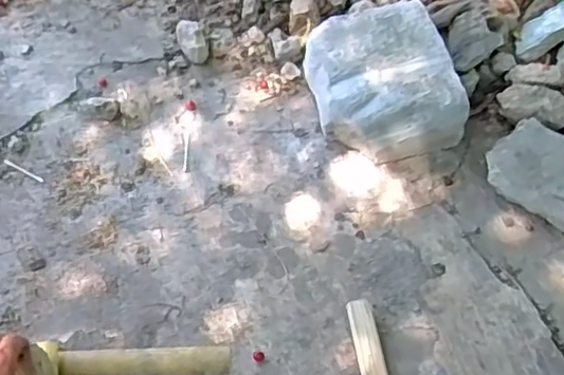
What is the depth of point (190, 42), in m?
1.02
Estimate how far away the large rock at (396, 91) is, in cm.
95.4
